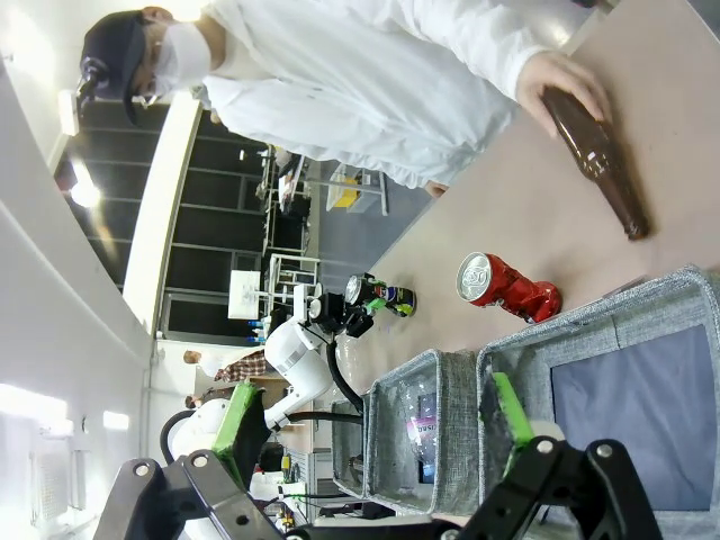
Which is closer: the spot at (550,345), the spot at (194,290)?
The spot at (550,345) is in front.
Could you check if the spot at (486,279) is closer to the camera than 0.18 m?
No
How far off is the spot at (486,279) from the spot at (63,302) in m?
Roughly 3.29 m in a straight line.
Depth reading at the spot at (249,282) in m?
Around 5.64 m.
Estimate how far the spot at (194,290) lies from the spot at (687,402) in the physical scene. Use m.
Close to 6.42 m.
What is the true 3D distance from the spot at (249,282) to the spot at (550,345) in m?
~5.52 m
